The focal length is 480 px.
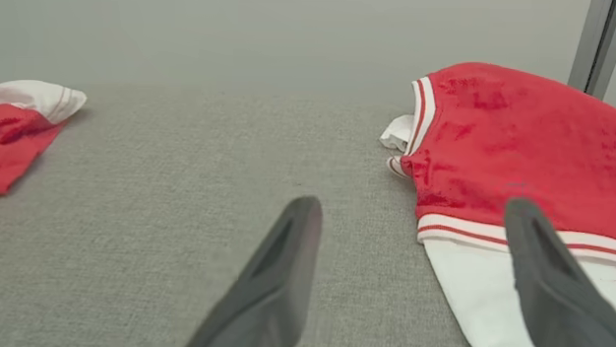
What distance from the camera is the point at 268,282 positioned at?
0.275 ft

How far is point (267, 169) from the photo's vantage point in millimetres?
346

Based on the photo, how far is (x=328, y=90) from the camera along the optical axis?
2.568ft

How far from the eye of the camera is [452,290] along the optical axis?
0.764 feet

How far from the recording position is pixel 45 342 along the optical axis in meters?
0.238

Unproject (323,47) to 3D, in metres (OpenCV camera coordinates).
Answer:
(0.024, -0.190, 0.747)

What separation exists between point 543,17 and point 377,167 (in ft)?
1.528

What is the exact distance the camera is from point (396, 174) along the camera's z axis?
1.082 feet

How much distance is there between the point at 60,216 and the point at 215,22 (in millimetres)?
518

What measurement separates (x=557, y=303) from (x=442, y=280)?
17.6 cm

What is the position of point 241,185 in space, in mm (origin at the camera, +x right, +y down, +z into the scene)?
(-41, 8, 328)

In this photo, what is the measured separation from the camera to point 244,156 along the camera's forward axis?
0.362m

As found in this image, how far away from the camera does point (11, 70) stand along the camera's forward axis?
2.969ft

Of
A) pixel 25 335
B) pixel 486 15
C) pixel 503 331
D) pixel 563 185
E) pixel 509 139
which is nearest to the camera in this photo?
pixel 503 331

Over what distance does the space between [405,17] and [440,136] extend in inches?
16.34

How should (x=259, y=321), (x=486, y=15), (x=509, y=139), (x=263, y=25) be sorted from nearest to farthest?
(x=259, y=321)
(x=509, y=139)
(x=486, y=15)
(x=263, y=25)

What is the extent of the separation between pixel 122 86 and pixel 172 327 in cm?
33.0

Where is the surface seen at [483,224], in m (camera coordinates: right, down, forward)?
(0.100, 0.030, 0.265)

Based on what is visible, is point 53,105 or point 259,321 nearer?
point 259,321

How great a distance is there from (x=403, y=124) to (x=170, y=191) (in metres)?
0.174

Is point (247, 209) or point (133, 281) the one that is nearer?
point (133, 281)

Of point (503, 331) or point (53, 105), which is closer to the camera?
point (503, 331)

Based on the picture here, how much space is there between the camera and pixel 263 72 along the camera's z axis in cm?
79.5
